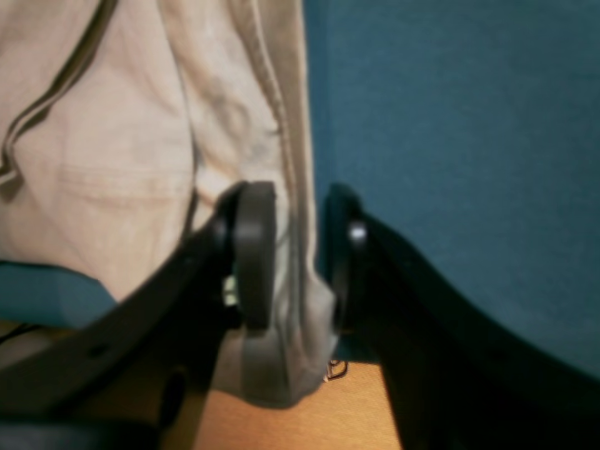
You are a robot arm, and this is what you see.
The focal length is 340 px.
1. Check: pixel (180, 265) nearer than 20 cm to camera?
Yes
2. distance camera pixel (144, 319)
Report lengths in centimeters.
It's about 6 cm away.
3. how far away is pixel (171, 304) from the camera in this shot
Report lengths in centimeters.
Somewhere near 7 cm.
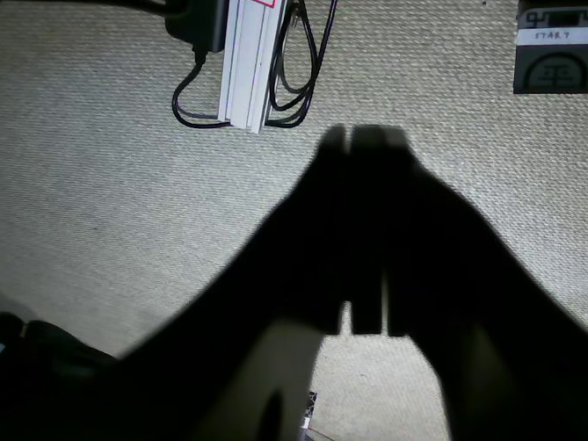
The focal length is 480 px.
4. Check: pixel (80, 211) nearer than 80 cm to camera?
No
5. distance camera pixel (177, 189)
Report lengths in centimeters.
It's about 92 cm away.
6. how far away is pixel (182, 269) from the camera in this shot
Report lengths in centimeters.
Somewhere near 110 cm.
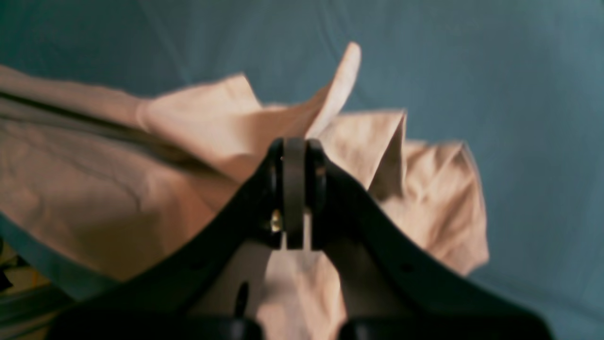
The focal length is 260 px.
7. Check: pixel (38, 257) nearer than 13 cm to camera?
No
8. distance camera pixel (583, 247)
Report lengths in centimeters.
It's about 17 cm away.
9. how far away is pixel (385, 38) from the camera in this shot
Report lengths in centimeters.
Somewhere near 20 cm.
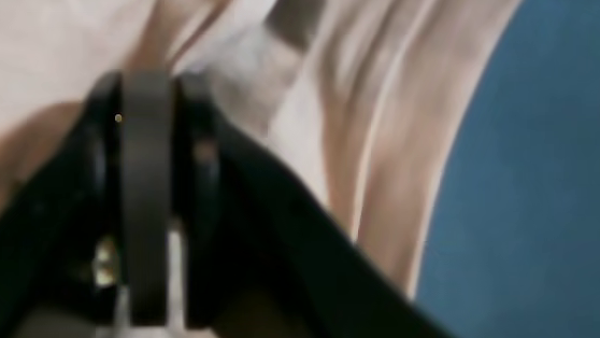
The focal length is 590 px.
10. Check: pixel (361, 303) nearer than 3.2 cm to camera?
No
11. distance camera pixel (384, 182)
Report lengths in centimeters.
It's about 17 cm away.
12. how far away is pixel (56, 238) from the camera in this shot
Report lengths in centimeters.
Somewhere near 7 cm.
